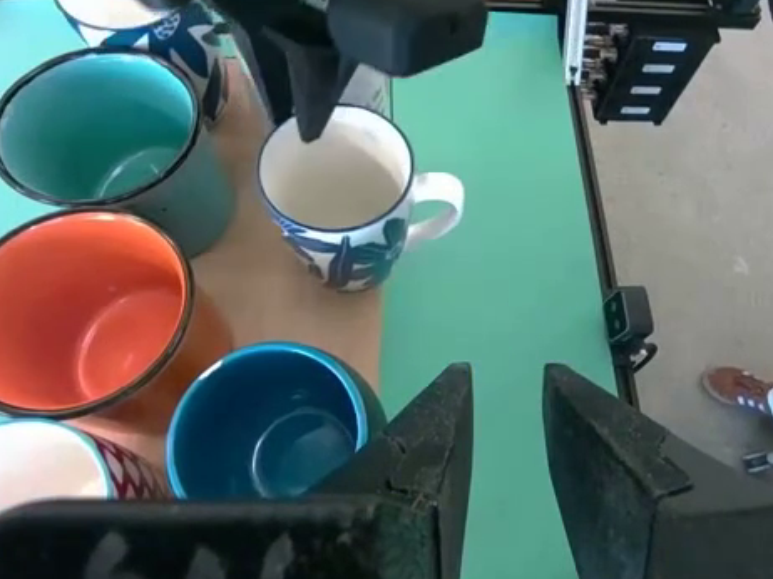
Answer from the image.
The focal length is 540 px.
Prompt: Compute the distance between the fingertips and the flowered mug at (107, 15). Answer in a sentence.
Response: From the end effector fingertips to the flowered mug at (107, 15) it is 0.358 metres.

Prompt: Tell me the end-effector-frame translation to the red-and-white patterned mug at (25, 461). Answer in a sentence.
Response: The end effector reaches the red-and-white patterned mug at (25, 461) with its fingertips after moving 0.199 metres left, 0.094 metres down and 0.096 metres forward.

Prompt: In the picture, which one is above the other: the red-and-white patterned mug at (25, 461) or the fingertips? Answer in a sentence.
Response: The fingertips appear above the red-and-white patterned mug at (25, 461) in the picture.

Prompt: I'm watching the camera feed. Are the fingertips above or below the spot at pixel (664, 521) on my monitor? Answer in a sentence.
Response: In the image, the fingertips are above the spot at pixel (664, 521).

